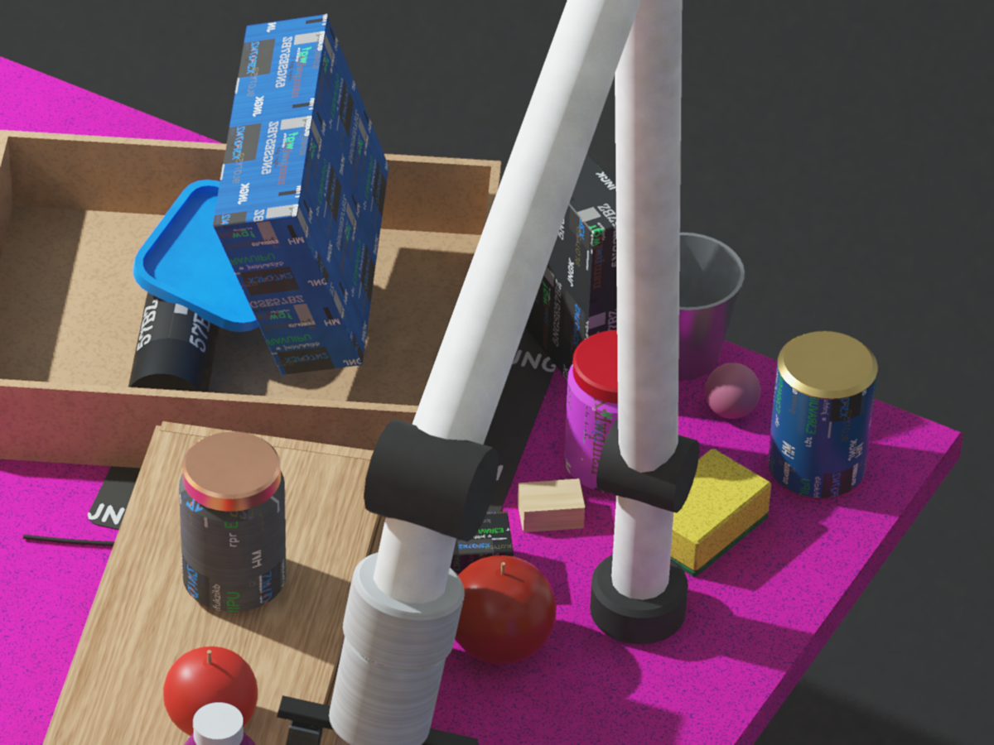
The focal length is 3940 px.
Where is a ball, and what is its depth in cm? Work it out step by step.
Location: (732, 391)
Opposite edges: (732, 362), (732, 418)
Apparent size = 418 - 362 = 56 px
Actual size: about 4.2 cm
Depth = focal length * actual size / apparent size = 3940 * 4.2 / 56 = 295.5 cm
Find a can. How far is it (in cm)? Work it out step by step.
Location: (822, 415)
Opposite edges: (814, 497), (830, 332)
Apparent size = sqrt((830 - 814)^2 + (497 - 332)^2) = 166 px
Actual size: about 12.6 cm
Depth = focal length * actual size / apparent size = 3940 * 12.6 / 166 = 299.1 cm
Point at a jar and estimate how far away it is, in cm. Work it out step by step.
Location: (233, 521)
Opposite edges: (229, 431), (236, 611)
Apparent size = sqrt((236 - 229)^2 + (611 - 431)^2) = 180 px
Actual size: about 12.1 cm
Depth = focal length * actual size / apparent size = 3940 * 12.1 / 180 = 264.9 cm
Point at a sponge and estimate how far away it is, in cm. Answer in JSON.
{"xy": [717, 511], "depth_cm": 289.1}
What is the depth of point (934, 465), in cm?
298.8
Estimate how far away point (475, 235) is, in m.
3.17
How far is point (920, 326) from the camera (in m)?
4.23
